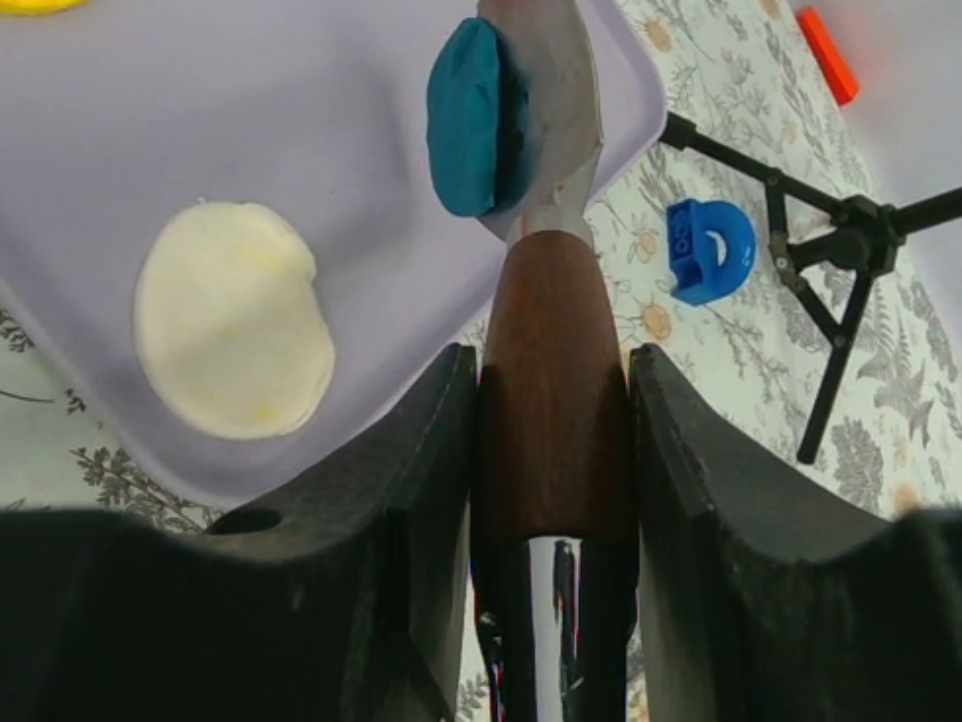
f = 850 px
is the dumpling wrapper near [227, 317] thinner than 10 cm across yes
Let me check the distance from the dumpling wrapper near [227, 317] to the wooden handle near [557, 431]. 14.9 cm
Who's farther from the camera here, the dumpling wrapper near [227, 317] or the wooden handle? the dumpling wrapper
